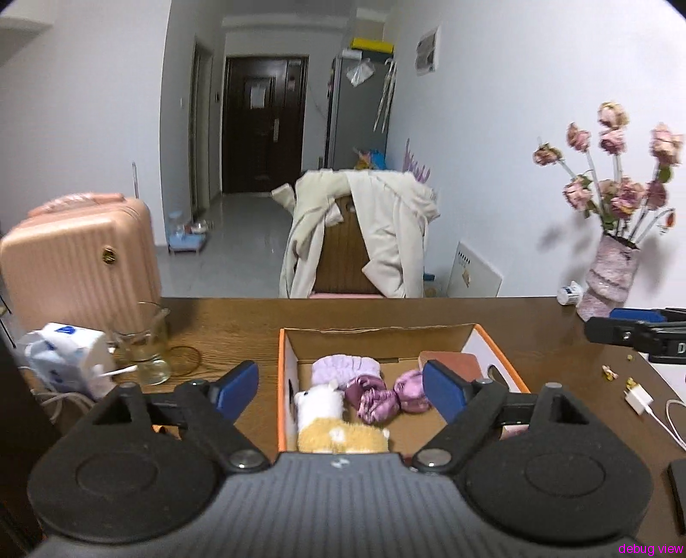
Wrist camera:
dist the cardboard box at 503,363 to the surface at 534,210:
34 inches
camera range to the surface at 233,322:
23 inches
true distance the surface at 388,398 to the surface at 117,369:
17 inches
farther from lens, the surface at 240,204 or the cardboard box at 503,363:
the surface at 240,204
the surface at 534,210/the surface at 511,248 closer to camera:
the surface at 534,210
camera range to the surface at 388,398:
16 inches
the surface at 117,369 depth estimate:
17 inches
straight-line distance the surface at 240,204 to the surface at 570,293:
158 inches
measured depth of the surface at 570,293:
29 inches
